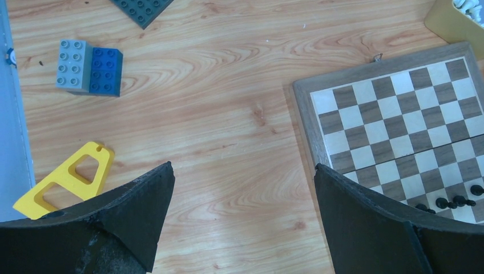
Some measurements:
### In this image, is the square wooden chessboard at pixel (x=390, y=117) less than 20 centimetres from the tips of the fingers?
Nope

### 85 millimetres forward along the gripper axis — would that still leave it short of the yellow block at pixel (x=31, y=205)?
Nope

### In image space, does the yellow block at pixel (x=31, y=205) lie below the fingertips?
Yep.

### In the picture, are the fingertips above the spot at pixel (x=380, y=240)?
Yep.

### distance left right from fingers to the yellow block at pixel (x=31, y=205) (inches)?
Should be 10.9 inches left.

